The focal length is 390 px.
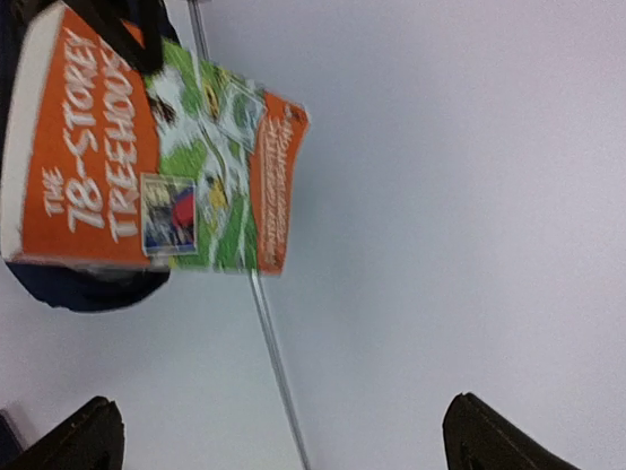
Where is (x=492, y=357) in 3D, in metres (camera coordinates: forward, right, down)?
(0.563, 0.289, 0.197)

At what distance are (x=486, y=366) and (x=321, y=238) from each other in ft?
1.165

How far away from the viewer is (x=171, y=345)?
1.619 feet

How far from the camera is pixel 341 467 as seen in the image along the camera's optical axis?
71.6 cm

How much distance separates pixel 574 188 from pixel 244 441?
639 mm

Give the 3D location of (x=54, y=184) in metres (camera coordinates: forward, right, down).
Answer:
(0.139, -0.109, -0.021)

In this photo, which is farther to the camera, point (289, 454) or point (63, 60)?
point (289, 454)

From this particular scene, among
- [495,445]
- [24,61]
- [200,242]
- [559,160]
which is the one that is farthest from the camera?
[559,160]

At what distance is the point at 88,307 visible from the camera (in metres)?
0.347

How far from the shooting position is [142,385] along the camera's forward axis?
1.435 feet

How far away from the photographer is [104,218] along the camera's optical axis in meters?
0.159

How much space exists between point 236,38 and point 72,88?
64.9cm

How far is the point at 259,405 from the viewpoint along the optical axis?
62.1 centimetres

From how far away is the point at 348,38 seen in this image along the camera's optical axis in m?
0.607

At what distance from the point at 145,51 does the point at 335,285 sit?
546 millimetres

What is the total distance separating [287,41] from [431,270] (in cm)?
47.8

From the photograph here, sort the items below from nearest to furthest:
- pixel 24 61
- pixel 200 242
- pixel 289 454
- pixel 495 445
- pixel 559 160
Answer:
pixel 495 445 → pixel 24 61 → pixel 200 242 → pixel 559 160 → pixel 289 454

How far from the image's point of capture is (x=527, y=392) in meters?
0.539

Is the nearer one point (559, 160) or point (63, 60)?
point (63, 60)

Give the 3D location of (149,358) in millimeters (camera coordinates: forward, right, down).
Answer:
(459, -210, 163)

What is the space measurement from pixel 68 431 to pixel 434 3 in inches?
26.55

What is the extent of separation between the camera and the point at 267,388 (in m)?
0.650

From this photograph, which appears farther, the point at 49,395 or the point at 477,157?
the point at 477,157
